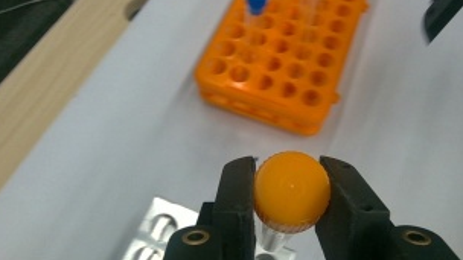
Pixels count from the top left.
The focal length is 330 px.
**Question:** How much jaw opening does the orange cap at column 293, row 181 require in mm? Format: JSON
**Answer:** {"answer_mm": 19}

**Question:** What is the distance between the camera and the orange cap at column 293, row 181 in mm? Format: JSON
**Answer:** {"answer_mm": 81}

